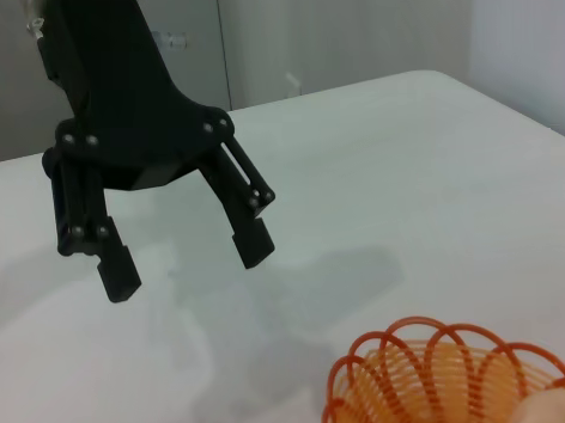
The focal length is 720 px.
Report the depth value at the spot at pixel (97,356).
47.4 centimeters

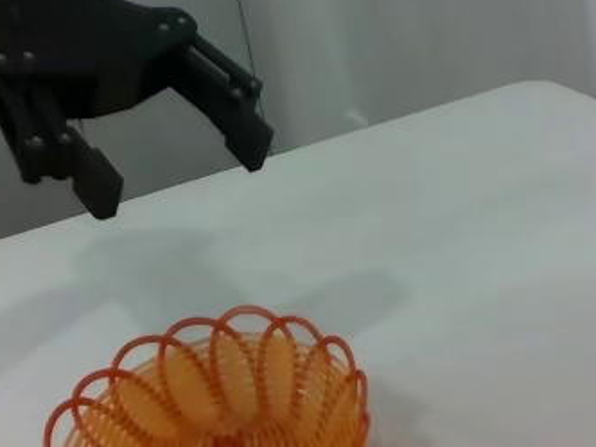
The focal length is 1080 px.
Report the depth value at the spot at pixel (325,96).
170.3 centimeters

